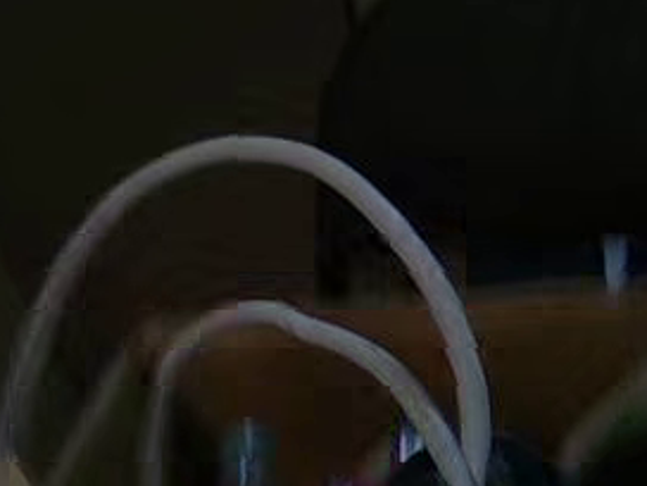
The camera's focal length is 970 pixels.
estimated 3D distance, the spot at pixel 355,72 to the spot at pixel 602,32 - 15.2 centimeters.
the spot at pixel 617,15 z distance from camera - 50.1 centimeters.
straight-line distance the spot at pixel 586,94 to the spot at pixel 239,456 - 26.6 centimeters.
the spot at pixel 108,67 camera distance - 89.4 centimeters.
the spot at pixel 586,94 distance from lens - 51.1 centimeters.
